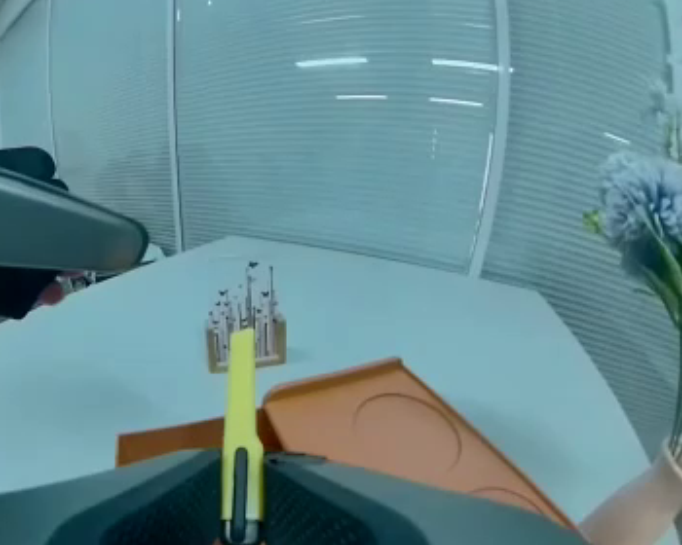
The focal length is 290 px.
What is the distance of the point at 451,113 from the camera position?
79.4 cm

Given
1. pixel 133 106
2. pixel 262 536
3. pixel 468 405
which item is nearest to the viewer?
pixel 262 536

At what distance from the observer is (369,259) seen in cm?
89.3

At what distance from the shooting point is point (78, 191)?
4.082ft

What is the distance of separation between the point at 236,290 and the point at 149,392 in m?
0.163

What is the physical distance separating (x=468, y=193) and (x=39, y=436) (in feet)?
3.322

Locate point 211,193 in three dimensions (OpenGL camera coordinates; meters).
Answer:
(-0.475, 0.315, -1.036)

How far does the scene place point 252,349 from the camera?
136mm

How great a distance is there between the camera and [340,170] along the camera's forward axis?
2.981 ft

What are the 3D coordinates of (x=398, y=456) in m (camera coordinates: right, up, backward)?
(0.047, -0.125, -0.189)

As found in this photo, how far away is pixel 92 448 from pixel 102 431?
23 mm

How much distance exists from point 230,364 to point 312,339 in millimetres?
320

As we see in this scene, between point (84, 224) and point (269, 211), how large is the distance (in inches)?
37.17

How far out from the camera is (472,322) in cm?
58.0

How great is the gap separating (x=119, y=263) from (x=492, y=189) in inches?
35.23

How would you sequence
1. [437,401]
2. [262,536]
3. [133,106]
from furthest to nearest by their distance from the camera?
[133,106] > [437,401] > [262,536]

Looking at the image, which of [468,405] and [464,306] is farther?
[464,306]

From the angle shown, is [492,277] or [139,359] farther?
[492,277]

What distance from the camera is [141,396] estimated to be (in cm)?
25.8

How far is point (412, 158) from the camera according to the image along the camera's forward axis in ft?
2.799

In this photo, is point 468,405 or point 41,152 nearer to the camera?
point 468,405

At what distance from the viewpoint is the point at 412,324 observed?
0.538 m

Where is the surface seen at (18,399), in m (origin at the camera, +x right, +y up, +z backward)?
(-0.364, -0.146, -0.185)
